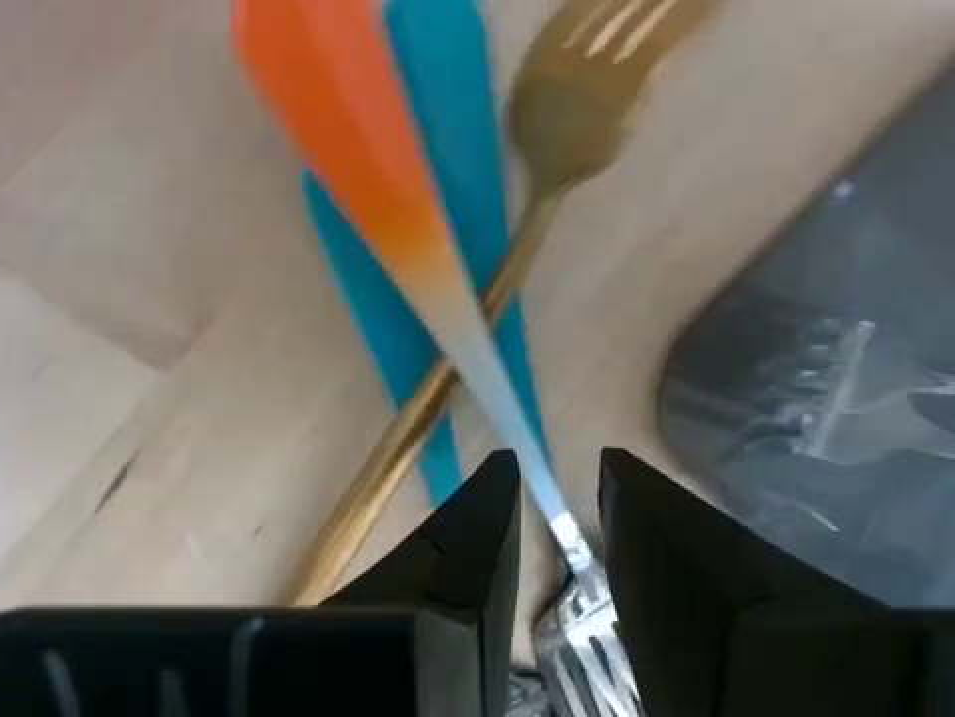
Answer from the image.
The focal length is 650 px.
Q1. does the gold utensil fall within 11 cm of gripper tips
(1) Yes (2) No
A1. (1) Yes

